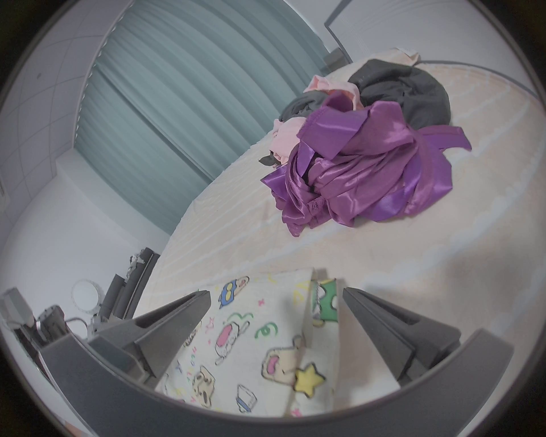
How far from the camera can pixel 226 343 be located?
11.5cm

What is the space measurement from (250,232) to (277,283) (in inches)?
6.24

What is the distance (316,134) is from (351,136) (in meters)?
0.028

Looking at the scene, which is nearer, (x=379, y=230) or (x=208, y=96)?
(x=379, y=230)

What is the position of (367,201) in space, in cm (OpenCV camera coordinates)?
(8.8, -1.7, 12.1)

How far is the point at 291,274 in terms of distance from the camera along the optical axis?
138mm

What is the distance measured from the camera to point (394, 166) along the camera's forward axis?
0.104 meters

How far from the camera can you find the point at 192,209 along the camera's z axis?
110.2 centimetres

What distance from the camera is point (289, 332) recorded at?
0.304 feet

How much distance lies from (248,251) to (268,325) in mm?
152

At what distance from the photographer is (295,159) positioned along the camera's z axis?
18.2cm

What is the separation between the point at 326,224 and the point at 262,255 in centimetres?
10.4

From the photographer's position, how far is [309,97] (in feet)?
0.665

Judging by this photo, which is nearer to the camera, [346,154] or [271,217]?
[346,154]

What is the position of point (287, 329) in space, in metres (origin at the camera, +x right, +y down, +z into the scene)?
(0.012, 0.083, 0.095)

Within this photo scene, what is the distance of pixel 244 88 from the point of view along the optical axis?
1.012 m

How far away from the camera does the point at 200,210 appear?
82.2 cm

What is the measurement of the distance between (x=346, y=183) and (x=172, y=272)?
2.133 feet

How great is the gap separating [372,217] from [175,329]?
0.572ft

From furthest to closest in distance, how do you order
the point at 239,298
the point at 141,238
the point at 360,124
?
the point at 141,238 > the point at 239,298 > the point at 360,124

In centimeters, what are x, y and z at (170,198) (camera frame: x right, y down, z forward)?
(-141.6, -29.1, 178.2)

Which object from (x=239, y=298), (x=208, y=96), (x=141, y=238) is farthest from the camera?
(x=141, y=238)

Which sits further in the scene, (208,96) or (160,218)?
(160,218)
